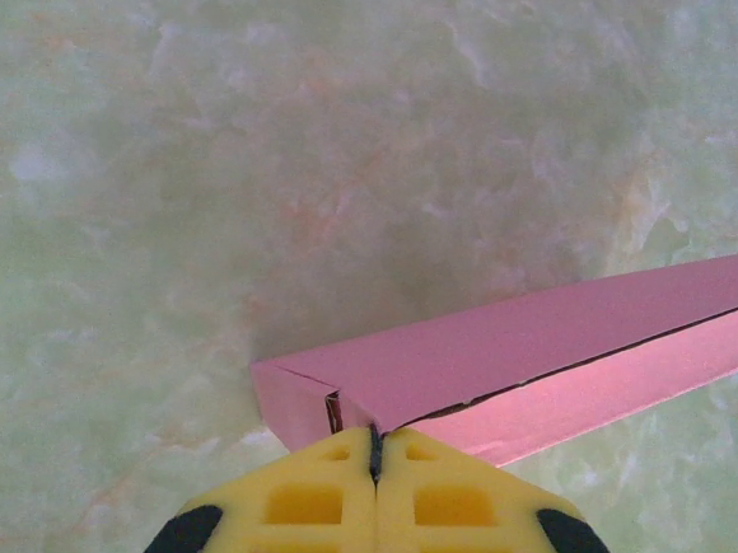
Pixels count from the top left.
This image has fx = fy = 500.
**What is the depth value of the point at (115, 0)? (Unit: cm) Round it.**
22

**What's the z-distance of the table @ (143, 144) from the camera? (Unit: cm) Round it.**
22

**In this photo, does the point at (597, 45) lie less than 20 centimetres from the point the shot was taken from?**
No

**What's the depth of the paper box @ (537, 341) in this frame? (Unit: cm) Round it.**
16

**Measure how far the table @ (143, 144) and the paper box @ (537, 341) are from each other. (Unit: cm) Round it.**
19

**Which is farther out, the point at (633, 504) or the point at (633, 5)?**
point at (633, 5)

**Tell me the distance from the viewpoint to the point at (554, 150). (Unit: cm) Round it.**
31

